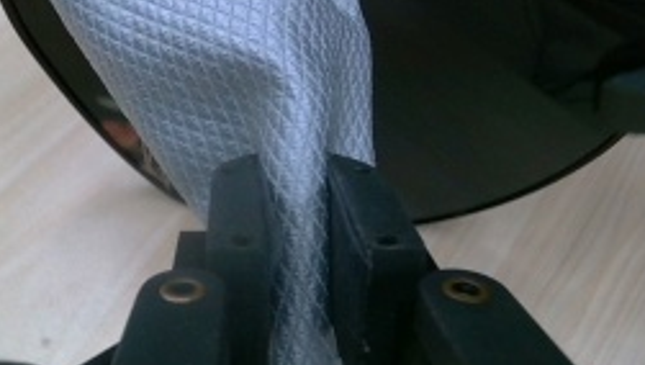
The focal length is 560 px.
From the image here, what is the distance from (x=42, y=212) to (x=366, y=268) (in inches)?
7.39

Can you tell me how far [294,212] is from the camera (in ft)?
0.303

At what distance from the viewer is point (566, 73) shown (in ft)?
0.570

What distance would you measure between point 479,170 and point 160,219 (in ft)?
0.418

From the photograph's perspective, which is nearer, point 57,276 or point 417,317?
point 417,317

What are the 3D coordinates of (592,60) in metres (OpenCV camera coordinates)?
(0.075, -0.035, 0.170)

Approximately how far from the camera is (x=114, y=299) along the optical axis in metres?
0.214

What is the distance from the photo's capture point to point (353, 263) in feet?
0.266

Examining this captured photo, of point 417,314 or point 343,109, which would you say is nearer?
point 417,314

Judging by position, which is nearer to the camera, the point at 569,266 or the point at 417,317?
the point at 417,317

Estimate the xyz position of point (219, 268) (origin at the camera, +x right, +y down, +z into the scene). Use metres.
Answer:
(-0.014, 0.011, 0.074)

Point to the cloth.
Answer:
(206,24)

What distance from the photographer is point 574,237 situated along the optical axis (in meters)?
0.275

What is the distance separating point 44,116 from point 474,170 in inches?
7.11

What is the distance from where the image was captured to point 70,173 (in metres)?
0.227

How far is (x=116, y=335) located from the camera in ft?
0.689

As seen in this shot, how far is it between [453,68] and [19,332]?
18.2cm

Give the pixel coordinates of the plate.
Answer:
(463,101)

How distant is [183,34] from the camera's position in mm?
92
